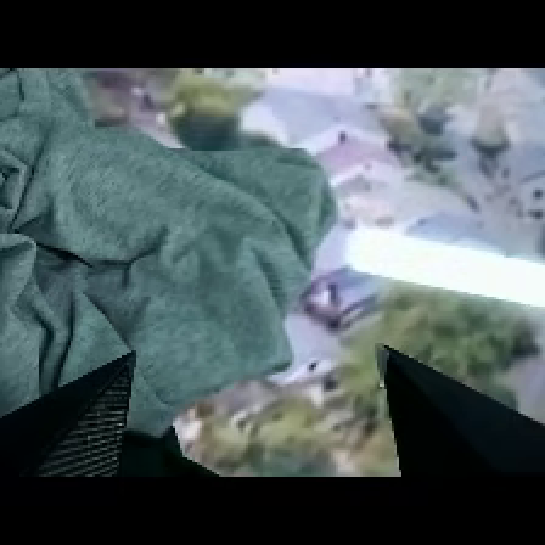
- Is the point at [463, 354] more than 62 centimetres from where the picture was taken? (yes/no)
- no
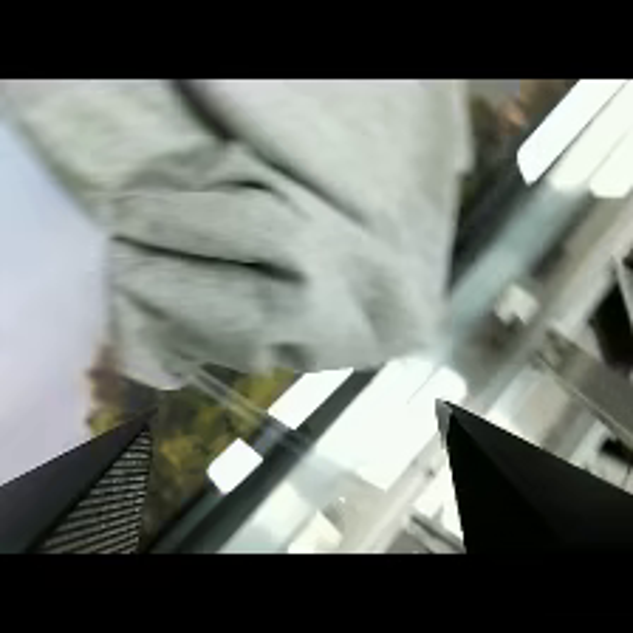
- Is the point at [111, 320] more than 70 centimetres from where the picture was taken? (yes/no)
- no
